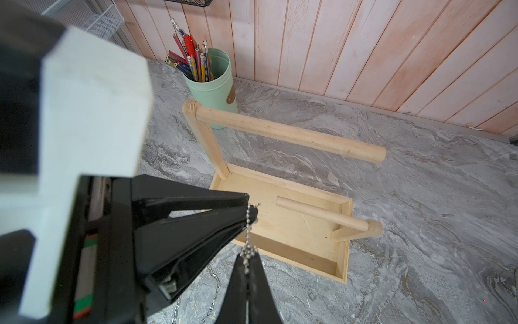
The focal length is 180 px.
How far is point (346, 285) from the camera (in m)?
0.354
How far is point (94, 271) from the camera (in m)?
0.071
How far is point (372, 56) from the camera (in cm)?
41.2
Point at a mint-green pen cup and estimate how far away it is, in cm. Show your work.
Location: (214, 92)
Edges: (188, 85), (232, 79)
Apparent size = sqrt((232 - 188)^2 + (85 - 79)^2) = 44 px
Actual size: about 9.6 cm
Depth = focal length * actual size / apparent size = 180 * 9.6 / 44 = 39.3 cm
